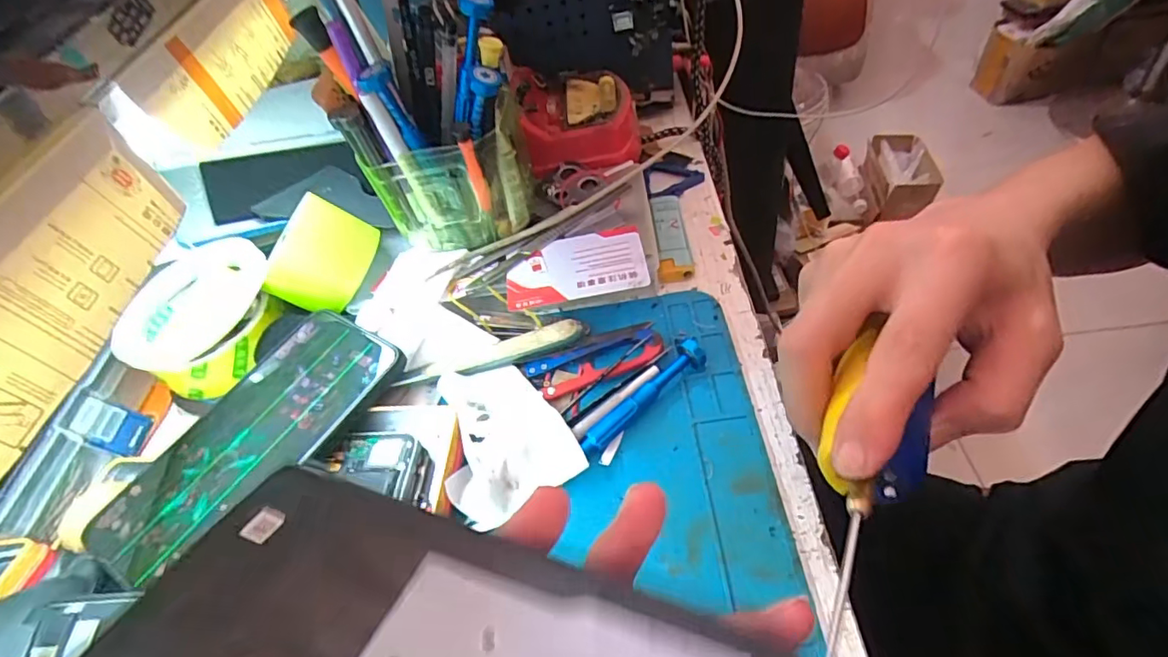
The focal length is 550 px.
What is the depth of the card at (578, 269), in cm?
33.8
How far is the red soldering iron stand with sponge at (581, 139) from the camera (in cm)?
41.4
